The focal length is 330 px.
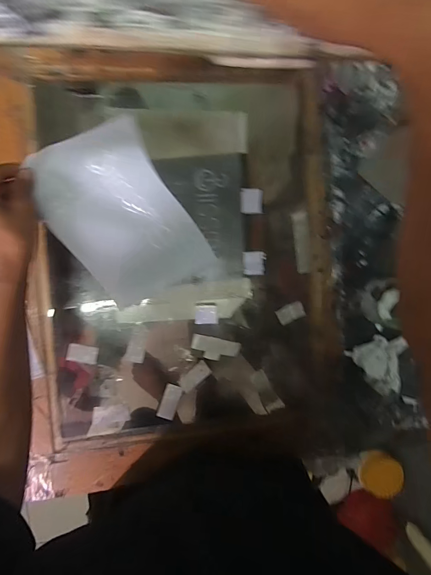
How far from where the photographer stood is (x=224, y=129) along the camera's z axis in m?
0.541

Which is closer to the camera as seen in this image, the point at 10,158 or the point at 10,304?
the point at 10,304

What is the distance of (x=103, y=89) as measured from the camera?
499 mm

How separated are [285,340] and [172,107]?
426mm

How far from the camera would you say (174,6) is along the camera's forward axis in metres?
0.125

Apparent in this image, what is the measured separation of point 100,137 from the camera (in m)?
0.437

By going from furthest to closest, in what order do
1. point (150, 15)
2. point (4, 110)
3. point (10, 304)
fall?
1. point (4, 110)
2. point (10, 304)
3. point (150, 15)

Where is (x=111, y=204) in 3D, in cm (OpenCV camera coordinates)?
(-14.2, -11.3, 45.2)

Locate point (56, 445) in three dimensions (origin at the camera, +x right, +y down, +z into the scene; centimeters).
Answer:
(-24.9, 24.9, 52.0)

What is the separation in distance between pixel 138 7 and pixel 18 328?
357 mm

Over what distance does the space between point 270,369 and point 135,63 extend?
53.1 cm

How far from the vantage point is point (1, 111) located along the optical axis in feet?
1.577

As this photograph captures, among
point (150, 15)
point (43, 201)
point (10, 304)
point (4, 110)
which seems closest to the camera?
point (150, 15)

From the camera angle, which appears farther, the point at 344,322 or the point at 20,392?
the point at 344,322

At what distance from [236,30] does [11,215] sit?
1.108 feet

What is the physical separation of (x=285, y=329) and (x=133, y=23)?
50.1 centimetres

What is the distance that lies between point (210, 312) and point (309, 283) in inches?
7.02

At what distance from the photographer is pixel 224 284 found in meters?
0.543

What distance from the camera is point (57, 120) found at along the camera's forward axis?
49.5 cm

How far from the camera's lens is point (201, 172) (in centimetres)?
53.1

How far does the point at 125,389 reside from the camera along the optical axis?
21.08 inches

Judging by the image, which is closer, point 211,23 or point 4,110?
point 211,23

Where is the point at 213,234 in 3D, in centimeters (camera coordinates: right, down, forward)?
(-0.3, -8.6, 53.6)
